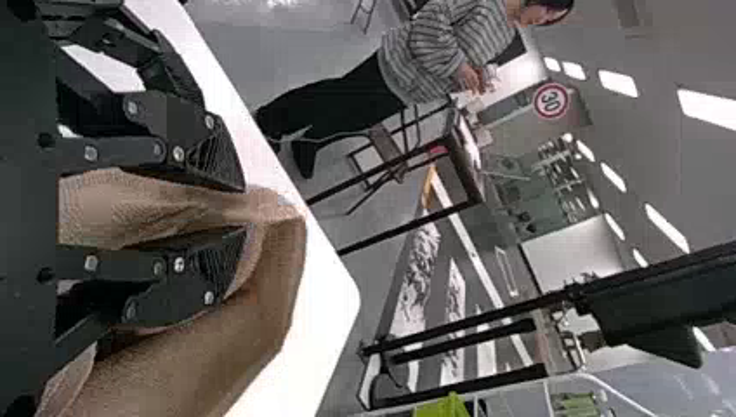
Looking through the camera, the spot at <422, 178> is about 4.8 meters away.
The segment joining the spot at <528, 325> and the spot at <360, 143> has a length of 2.0 meters.
The depth of the spot at <348, 18> is 4.5 meters.
From the lens, the spot at <457, 299> is about 4.0 meters away.
In this image, the depth of the spot at <82, 56> is roughly 0.4 meters.
The distance between the lens and the spot at <528, 325> is 2.0 meters.
Between the spot at <348, 30> and the spot at <360, 143>, the object deeper in the scene is the spot at <348, 30>.
